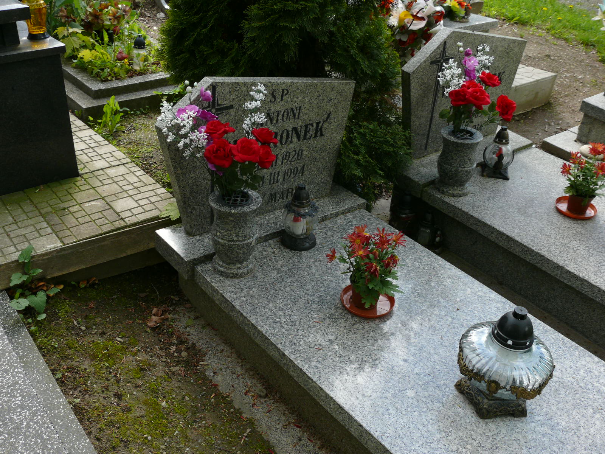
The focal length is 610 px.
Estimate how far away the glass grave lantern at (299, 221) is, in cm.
209.9
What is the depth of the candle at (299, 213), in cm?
209.9
